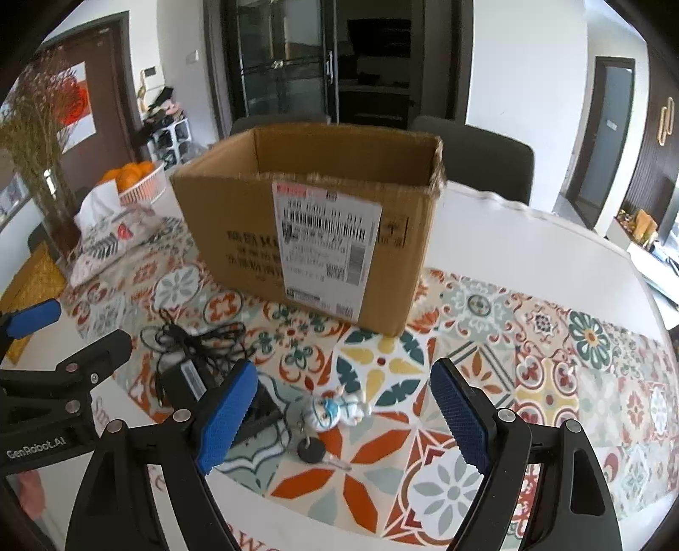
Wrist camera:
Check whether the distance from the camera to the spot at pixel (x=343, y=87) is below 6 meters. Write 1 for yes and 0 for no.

1

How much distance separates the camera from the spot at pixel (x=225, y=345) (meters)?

0.241 meters.

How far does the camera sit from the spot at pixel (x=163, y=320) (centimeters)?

26.8 centimeters.

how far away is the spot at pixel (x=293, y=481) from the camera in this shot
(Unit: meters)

0.161 meters.

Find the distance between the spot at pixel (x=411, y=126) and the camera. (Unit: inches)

24.0 inches.

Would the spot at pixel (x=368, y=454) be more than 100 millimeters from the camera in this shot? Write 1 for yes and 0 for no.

1

